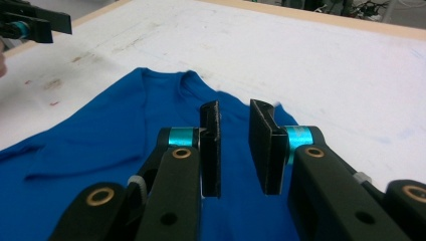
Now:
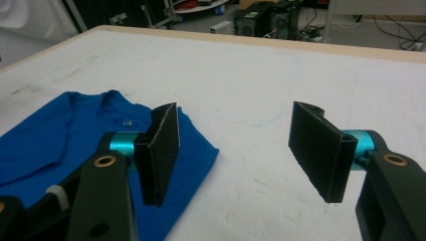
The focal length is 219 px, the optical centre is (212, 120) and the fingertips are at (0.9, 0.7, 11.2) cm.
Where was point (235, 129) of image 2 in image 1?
[353, 140]
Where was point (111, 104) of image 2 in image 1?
[187, 87]
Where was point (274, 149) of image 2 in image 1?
[412, 173]
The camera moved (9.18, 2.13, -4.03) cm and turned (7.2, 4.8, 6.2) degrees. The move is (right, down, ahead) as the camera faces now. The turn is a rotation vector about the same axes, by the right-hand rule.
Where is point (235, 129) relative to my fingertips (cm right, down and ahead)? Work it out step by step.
Same point in image 1: (353, 140)
Lens distortion: small
Without the rotation = (353, 140) rotated by (-7.2, -4.8, -6.2) degrees = (333, 152)
Parallax in x = 333 - 235 = 98 px
Pixels from centre = 333 - 212 = 121 px
Depth = (focal length · move right - pixels from centre · move ahead) / parallax = (219 · 9.18 - 121 · (-4.03)) / 98 = (2010.42 - (-487.63)) / 98 = 2498.05 / 98 = 25.5 cm
Right of the camera = (x - centre x) · depth / focal length = (235 - 212) · 25.5 / 219 = 2.7 cm
Down from the camera = (y - centre y) · depth / focal length = (129 - 120) · 25.5 / 219 = 1.0 cm
From the fingertips = (right, down, depth) - fingertips = (2.7, 1.0, 25.5) - (0.9, 0.7, 11.2) = (1.8, 0.3, 14.3) cm
Would closing now pinch that exact spot? no
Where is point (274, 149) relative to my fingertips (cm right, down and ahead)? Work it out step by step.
Same point in image 1: (412, 173)
Lens distortion: small
Without the rotation = (412, 173) rotated by (-7.2, -4.8, -6.2) degrees = (392, 178)
Parallax in x = 392 - 274 = 118 px
Pixels from centre = 392 - 212 = 180 px
Depth = (focal length · move right - pixels from centre · move ahead) / parallax = (219 · 9.18 - 180 · (-4.03)) / 118 = (2010.42 - (-725.4)) / 118 = 2735.82 / 118 = 23.2 cm
Right of the camera = (x - centre x) · depth / focal length = (274 - 212) · 23.2 / 219 = 6.6 cm
Down from the camera = (y - centre y) · depth / focal length = (149 - 120) · 23.2 / 219 = 3.1 cm
From the fingertips = (right, down, depth) - fingertips = (6.6, 3.1, 23.2) - (0.9, 0.7, 11.2) = (5.7, 2.4, 12.0) cm
Would closing now pinch that exact spot? no
